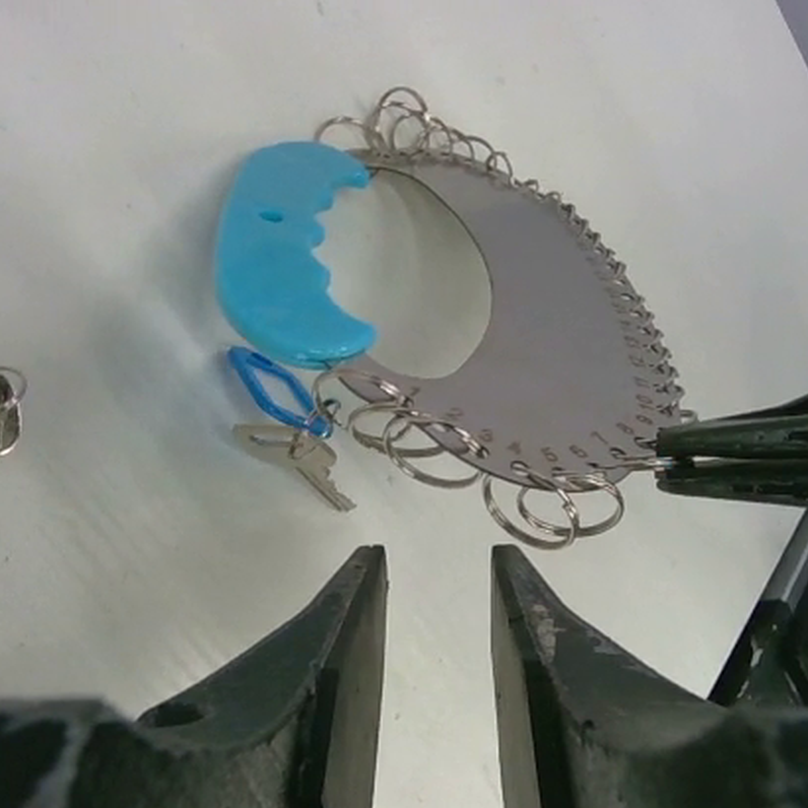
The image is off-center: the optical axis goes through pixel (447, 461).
Please report the offset of the silver key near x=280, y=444 from the fingertips as a signed x, y, z triple in millimeters along the camera axes x right, y down, z forward.

-45, -24, 71

